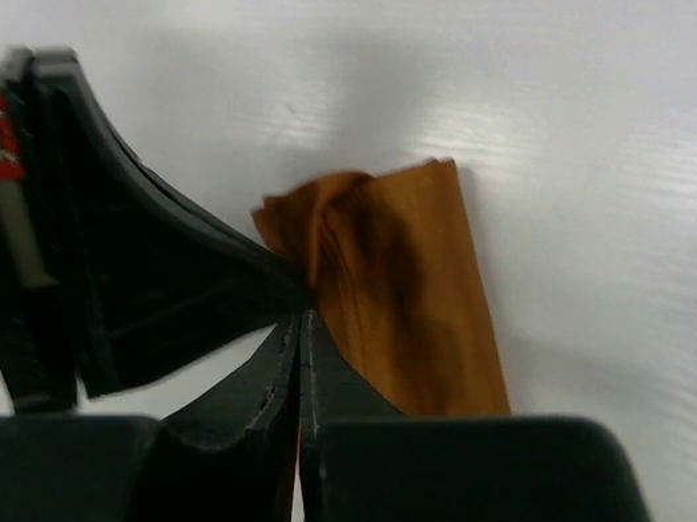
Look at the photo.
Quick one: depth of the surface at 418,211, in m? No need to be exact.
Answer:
0.20 m
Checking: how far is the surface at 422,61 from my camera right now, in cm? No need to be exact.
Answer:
21 cm
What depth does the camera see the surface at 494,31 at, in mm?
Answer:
194 mm
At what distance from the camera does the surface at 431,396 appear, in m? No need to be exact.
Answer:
0.20 m
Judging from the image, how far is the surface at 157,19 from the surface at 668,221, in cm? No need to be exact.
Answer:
24 cm
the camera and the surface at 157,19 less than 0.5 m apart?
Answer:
yes
